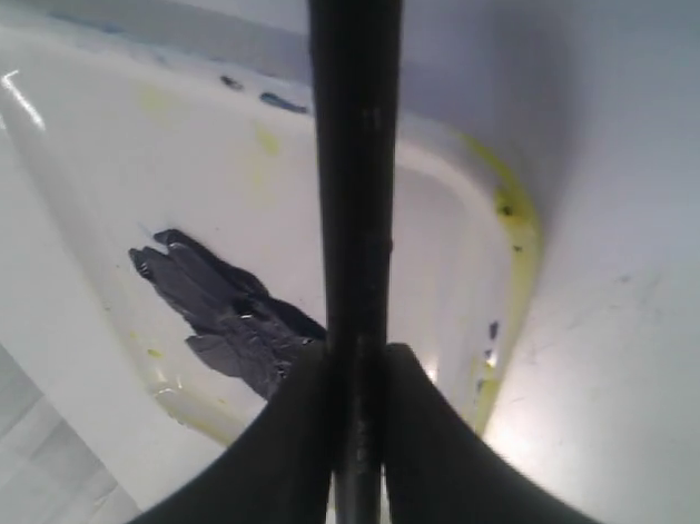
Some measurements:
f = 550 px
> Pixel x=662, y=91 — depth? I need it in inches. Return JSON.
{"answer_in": 3.6}
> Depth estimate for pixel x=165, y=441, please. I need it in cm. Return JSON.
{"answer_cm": 46.0}
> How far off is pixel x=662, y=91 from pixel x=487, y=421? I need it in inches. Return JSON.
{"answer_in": 4.7}
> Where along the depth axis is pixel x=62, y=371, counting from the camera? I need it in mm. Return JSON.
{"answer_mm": 484}
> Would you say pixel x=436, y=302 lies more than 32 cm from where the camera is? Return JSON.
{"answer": false}
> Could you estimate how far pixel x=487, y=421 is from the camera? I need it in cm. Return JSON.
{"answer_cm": 18.2}
